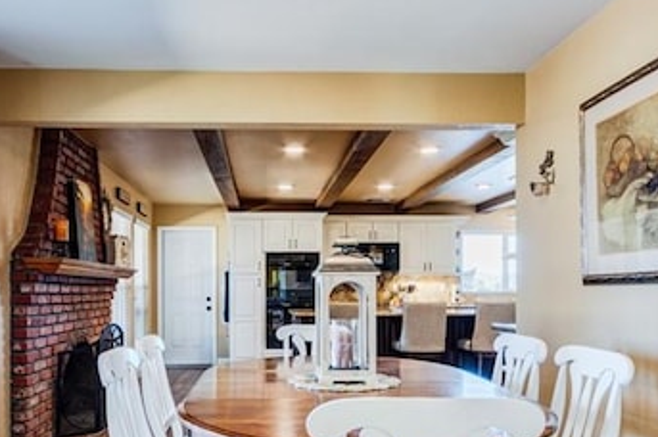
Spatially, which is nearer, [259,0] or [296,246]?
[259,0]

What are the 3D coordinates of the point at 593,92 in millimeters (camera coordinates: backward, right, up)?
(-2776, 1221, 565)

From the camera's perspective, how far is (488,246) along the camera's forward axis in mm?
8199

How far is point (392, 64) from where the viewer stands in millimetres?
3263

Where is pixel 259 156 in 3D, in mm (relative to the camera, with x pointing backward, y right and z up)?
(-5056, -622, 531)

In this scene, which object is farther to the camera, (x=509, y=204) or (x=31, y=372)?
(x=509, y=204)

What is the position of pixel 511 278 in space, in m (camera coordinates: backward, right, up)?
(-8.16, 2.59, -0.90)

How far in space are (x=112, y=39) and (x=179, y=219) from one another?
5.16 metres

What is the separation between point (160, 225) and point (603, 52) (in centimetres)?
623

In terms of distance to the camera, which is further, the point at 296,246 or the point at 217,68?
the point at 296,246

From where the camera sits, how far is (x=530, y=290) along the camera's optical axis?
3.30 m

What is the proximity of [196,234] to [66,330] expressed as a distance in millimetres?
3876

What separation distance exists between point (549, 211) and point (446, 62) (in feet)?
3.27

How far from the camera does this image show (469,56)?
3204mm

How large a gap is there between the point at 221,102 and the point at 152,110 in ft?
1.29

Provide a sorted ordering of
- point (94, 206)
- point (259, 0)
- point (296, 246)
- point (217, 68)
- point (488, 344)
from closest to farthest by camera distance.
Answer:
point (259, 0) < point (217, 68) < point (94, 206) < point (488, 344) < point (296, 246)

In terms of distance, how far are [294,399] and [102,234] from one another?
3.54 meters

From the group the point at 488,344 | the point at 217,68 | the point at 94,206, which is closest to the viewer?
the point at 217,68

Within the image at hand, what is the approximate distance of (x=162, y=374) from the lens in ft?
7.56

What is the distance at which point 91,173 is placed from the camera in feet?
15.3

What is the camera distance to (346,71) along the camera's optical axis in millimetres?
3345

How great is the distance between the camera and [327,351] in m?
2.08

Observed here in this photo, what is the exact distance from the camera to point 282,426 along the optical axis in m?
1.44
